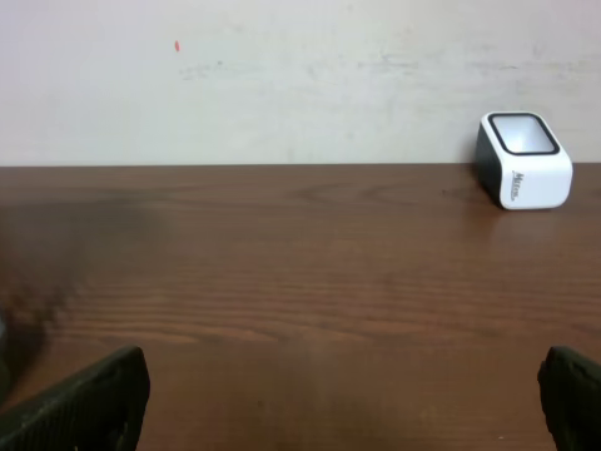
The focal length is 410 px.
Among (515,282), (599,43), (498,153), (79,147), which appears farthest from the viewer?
(79,147)

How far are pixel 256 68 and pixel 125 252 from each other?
288mm

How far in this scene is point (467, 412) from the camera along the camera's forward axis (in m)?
0.26

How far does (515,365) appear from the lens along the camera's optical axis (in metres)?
0.28

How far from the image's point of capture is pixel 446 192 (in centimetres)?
51.7

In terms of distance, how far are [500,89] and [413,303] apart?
363 mm

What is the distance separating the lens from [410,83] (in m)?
0.54

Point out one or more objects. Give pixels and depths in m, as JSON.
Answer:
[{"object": "scanner", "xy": [523, 159], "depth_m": 0.443}]

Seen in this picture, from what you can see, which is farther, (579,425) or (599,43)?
(599,43)

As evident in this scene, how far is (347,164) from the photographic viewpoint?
606 millimetres

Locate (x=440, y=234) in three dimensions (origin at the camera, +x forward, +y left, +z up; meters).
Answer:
(0.435, -0.154, -0.010)

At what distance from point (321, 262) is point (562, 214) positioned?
300 millimetres

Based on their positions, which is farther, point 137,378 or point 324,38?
point 324,38

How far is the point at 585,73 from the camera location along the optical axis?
20.17 inches

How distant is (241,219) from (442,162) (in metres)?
0.32

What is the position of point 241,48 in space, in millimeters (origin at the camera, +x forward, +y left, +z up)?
(537, 76, 230)

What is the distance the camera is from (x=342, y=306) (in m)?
0.35

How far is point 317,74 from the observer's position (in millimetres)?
546
